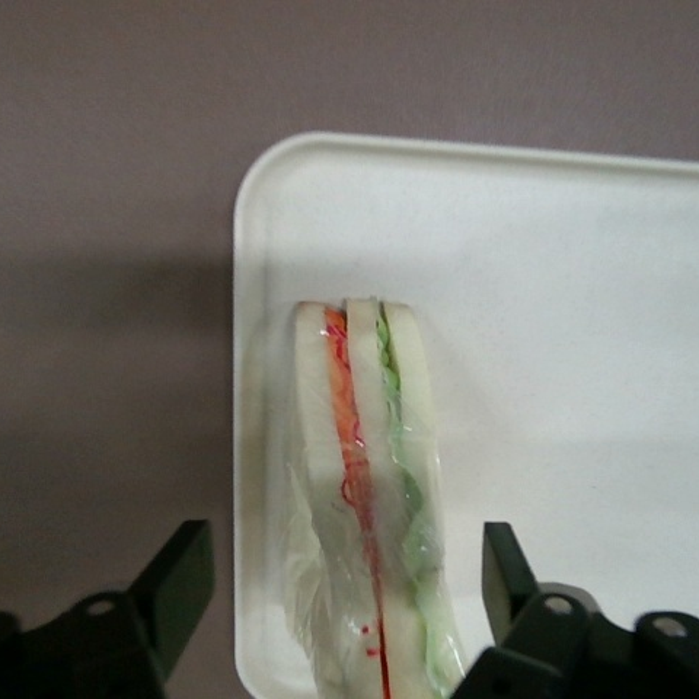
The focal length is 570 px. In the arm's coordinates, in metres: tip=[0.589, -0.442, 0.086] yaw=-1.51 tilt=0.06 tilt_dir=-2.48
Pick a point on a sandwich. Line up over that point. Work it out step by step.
Sandwich: at (367, 494)
Going straight down, the gripper lands at: (352, 507)
Offset right in the image ≈ 0.005 m
Offset up in the image ≈ 0.003 m
Image right, in the arm's axes = (cos(yaw), sin(yaw)) = (cos(-1.51), sin(-1.51)) = (0.061, -0.998)
Image up, in the arm's axes = (-sin(yaw), cos(yaw)) = (0.998, 0.061)
Move = offset right * image right + offset up * image up = 0.005 * (0.061, -0.998) + 0.003 * (0.998, 0.061) = (0.003, -0.005) m
Goal = tip + move = (0.589, -0.442) + (0.003, -0.005) = (0.592, -0.447) m
Length of the move = sqrt(0.003^2 + (-0.005)^2) = 0.006 m
Lined up to begin with (within 0.02 m)? 0.006 < 0.02, so yes
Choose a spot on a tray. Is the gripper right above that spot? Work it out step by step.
Tray: at (622, 364)
Going straight down, the gripper lands at: (352, 507)
Offset right in the image ≈ 0.119 m
Offset up in the image ≈ 0.028 m
Image right, in the arm's axes = (cos(yaw), sin(yaw)) = (cos(-1.51), sin(-1.51)) = (0.061, -0.998)
Image up, in the arm's axes = (-sin(yaw), cos(yaw)) = (0.998, 0.061)
Move = offset right * image right + offset up * image up = 0.119 * (0.061, -0.998) + 0.028 * (0.998, 0.061) = (0.035, -0.117) m
Goal = tip + move = (0.589, -0.442) + (0.035, -0.117) = (0.624, -0.559) m
Length of the move = sqrt(0.035^2 + (-0.117)^2) = 0.122 m
Lined up (within 0.02 m)? 0.122 >= 0.02, so no
